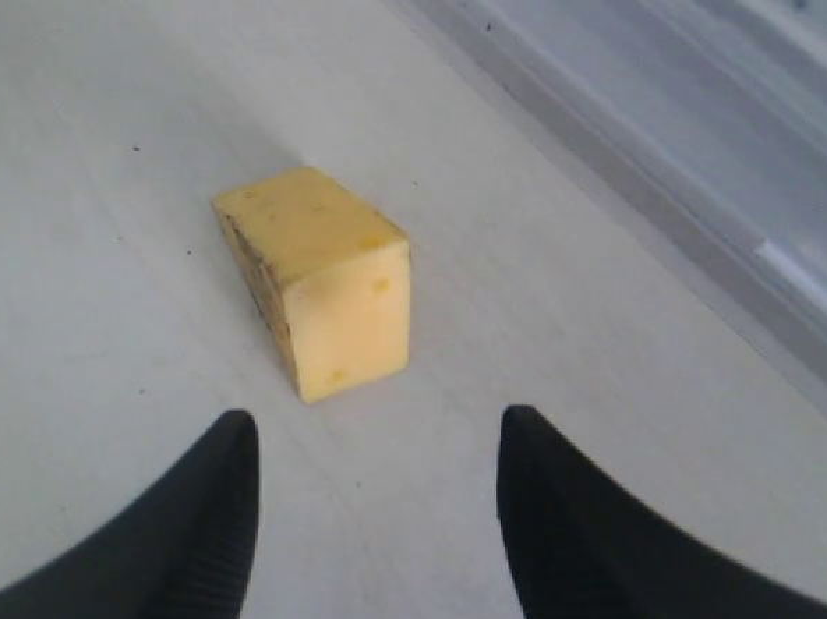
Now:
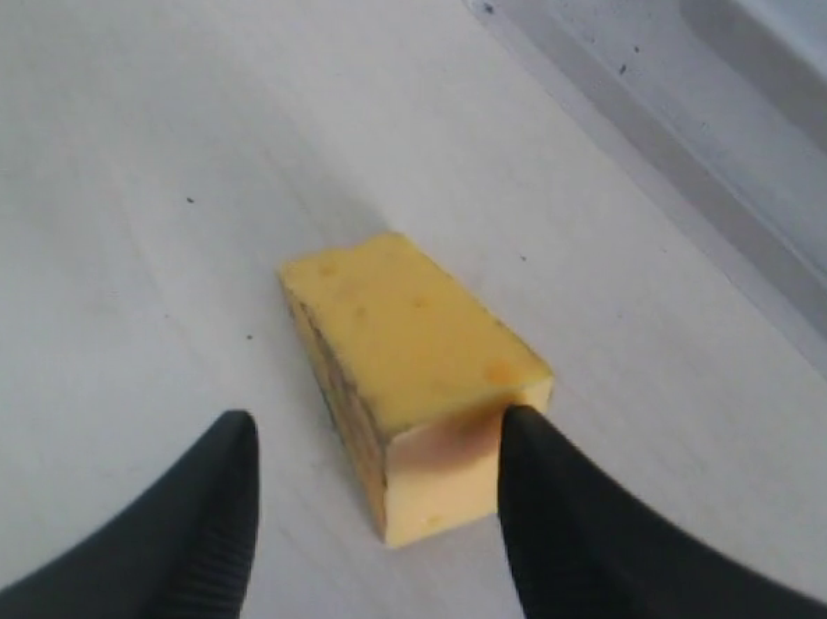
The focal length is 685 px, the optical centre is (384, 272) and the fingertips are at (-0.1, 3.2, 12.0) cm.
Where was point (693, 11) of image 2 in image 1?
out of view
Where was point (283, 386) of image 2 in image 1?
[218, 287]
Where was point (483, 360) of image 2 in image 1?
[359, 236]
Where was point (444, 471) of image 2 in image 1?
[337, 322]
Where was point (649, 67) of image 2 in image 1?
[508, 23]
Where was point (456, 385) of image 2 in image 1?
[338, 252]
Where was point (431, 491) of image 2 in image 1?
[331, 342]
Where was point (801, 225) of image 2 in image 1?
[633, 141]
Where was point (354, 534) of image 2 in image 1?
[282, 397]
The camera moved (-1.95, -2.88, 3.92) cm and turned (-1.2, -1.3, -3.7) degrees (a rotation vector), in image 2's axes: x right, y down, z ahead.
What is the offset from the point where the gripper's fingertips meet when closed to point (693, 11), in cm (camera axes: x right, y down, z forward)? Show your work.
Same point in image 1: out of view, so can't triangulate
Depth ~ 16.9 cm
Right of the camera ~ 7.5 cm
Down from the camera ~ -6.3 cm
Offset = (right, down, depth) - fingertips = (7.5, -6.3, 16.9) - (-0.1, 3.2, 12.0) = (7.6, -9.5, 4.9) cm
Between the fingers? no
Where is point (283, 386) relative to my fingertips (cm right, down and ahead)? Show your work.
Same point in image 1: (218, 287)
Lens distortion: small
With the camera's turn undone = (218, 287) rotated by (1.2, 1.3, 3.7) degrees = (234, 262)
Parallax in y = 262 - 386 = -124 px
Pixels from centre = 262 - 272 = -10 px
Depth = (focal length * move down - pixels from centre * move ahead) / parallax = (685 * (-2.88) - (-10) * 3.92) / (-124) = (-1972.8 - (-39.2)) / (-124) = -1933.6 / (-124) = 15.6 cm
Right of the camera = (x - centre x) * depth / focal length = (283 - 384) * 15.6 / 685 = -2.3 cm
Down from the camera = (y - centre y) * depth / focal length = (386 - 272) * 15.6 / 685 = 2.6 cm
Offset = (right, down, depth) - fingertips = (-2.3, 2.6, 15.6) - (-0.1, 3.2, 12.0) = (-2.2, -0.6, 3.6) cm
Between the fingers? no
